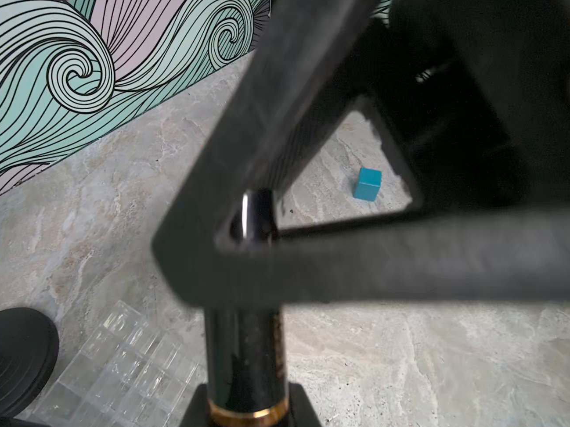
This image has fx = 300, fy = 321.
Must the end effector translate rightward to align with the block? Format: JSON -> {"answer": true}
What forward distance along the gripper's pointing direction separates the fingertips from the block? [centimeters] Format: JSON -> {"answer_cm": 32.9}
